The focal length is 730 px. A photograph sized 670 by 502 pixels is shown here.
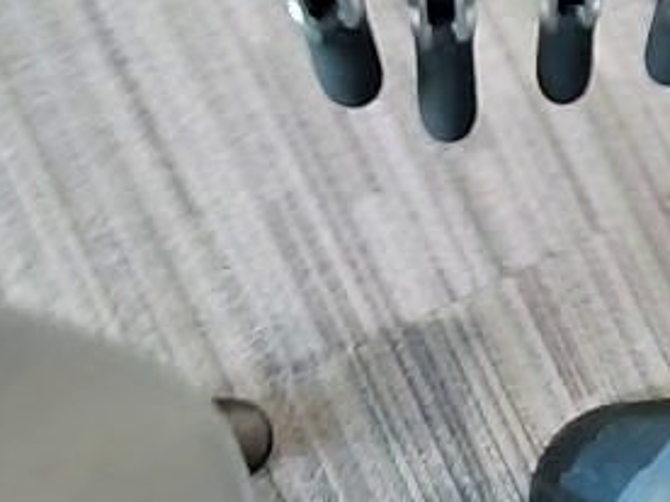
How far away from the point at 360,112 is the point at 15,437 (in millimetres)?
468

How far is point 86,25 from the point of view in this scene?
24.16 inches

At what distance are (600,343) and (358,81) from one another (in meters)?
0.478

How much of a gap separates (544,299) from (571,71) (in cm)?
44.8

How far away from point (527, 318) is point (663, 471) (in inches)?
11.49

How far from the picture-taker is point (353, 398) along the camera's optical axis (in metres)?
0.571

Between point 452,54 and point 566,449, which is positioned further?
point 566,449

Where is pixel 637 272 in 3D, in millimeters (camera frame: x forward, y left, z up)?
(601, -262, -19)

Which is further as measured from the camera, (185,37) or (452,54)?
(185,37)

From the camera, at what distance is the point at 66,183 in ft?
1.935

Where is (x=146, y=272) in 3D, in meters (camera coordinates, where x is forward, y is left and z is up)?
(0.580, 0.129, -0.016)

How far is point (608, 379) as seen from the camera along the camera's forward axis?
22.96 inches

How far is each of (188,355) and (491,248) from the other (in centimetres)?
24.3

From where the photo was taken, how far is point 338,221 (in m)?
0.594

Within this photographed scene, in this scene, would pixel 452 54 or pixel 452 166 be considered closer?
pixel 452 54

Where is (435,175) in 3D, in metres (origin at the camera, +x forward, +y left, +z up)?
(0.606, -0.083, 0.063)

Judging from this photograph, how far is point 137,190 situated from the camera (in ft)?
1.938

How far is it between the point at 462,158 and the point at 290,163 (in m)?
0.139

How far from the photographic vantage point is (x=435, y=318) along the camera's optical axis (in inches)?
22.99

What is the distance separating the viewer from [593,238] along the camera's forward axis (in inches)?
23.79

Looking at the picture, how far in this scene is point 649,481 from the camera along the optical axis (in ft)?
0.983
